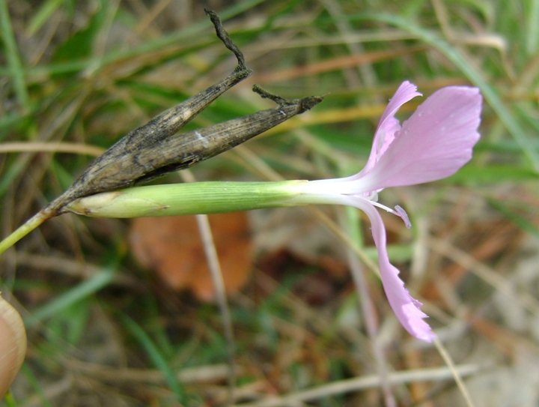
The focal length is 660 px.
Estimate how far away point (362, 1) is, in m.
0.142
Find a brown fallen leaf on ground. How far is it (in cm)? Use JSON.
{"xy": [189, 252], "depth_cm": 12.8}
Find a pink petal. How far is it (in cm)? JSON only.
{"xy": [391, 276], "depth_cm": 6.4}
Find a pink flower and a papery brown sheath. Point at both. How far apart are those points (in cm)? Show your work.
Pink flower: at (403, 167), depth ≈ 6.4 cm
Papery brown sheath: at (174, 147), depth ≈ 6.5 cm
Gap across the image ≈ 2.3 cm
Depth gap = 6.5 - 6.4 = 0.1 cm
Straight-line distance = sqrt(gap across the image^2 + depth gap^2) = sqrt(2.3^2 + 0.1^2) = 2.3 cm
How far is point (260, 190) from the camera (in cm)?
6.6
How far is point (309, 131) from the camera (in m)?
0.127
